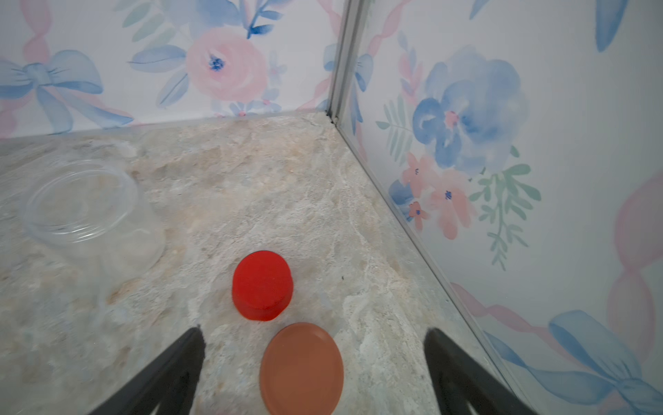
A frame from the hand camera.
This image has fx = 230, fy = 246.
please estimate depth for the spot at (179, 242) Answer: Close to 30.4 cm.
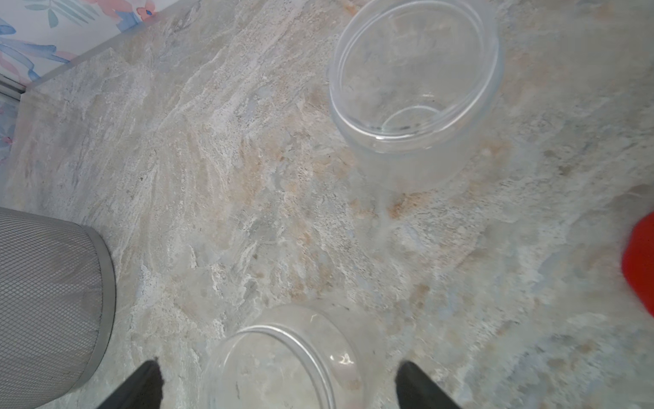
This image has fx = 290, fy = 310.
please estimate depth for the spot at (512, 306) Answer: Close to 20.7 cm.
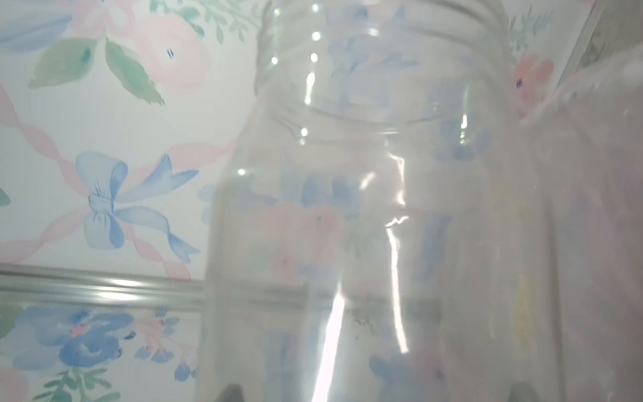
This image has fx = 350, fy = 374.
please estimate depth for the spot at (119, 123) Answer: Close to 52.9 cm.
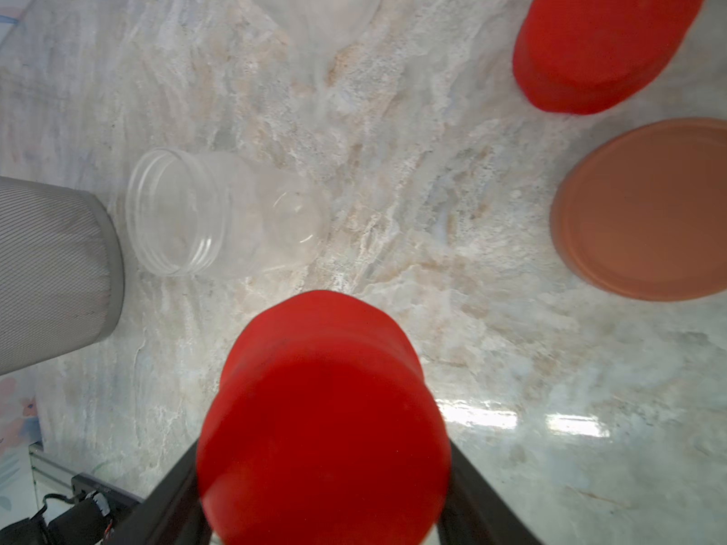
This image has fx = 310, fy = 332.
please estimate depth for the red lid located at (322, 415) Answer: Close to 7.2 cm.
